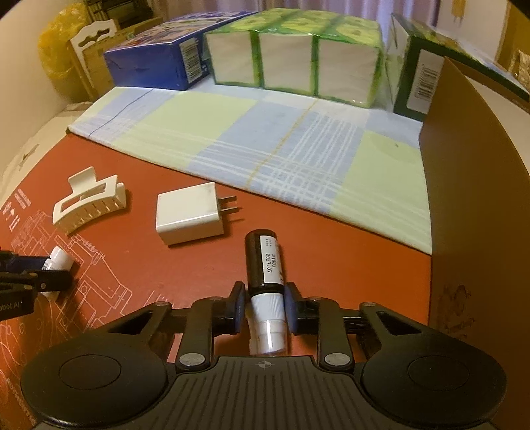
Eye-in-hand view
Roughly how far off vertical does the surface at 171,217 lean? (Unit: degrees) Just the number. 88
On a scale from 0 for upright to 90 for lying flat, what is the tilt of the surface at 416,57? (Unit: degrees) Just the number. 1
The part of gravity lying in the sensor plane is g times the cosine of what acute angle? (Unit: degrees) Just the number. 54
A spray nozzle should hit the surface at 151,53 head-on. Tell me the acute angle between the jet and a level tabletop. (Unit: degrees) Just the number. 1
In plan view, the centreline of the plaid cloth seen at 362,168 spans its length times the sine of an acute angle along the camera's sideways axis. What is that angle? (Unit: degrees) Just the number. 64
